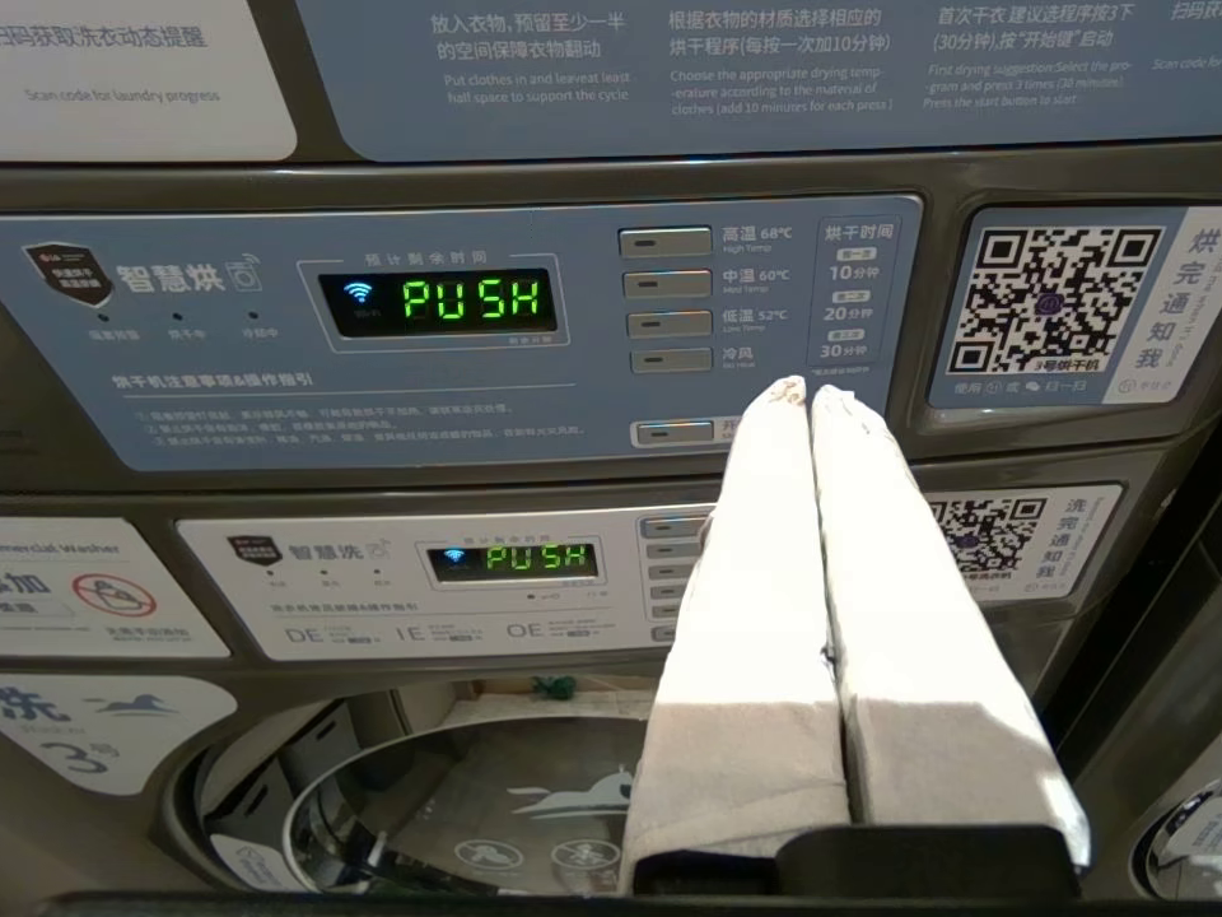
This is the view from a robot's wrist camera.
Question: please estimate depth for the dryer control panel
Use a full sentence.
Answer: From where the picture was taken, the dryer control panel is about 10.5 in away.

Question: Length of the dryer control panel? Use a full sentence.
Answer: In real life, the dryer control panel is about 11.0 in long.

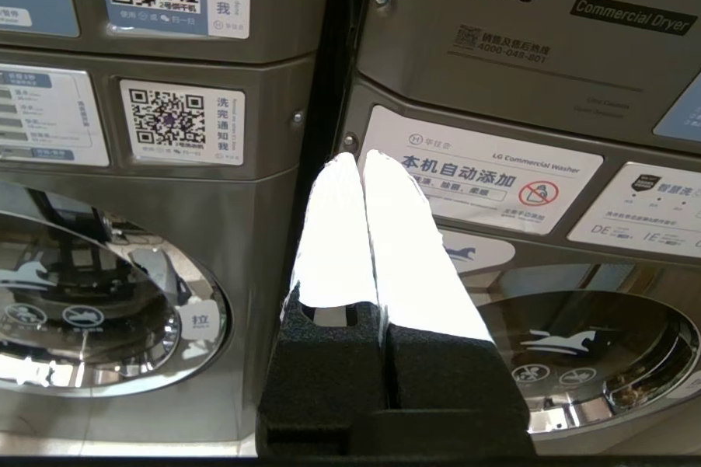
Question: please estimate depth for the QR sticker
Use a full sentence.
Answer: From where the picture was taken, the QR sticker is about 17.3 in away.

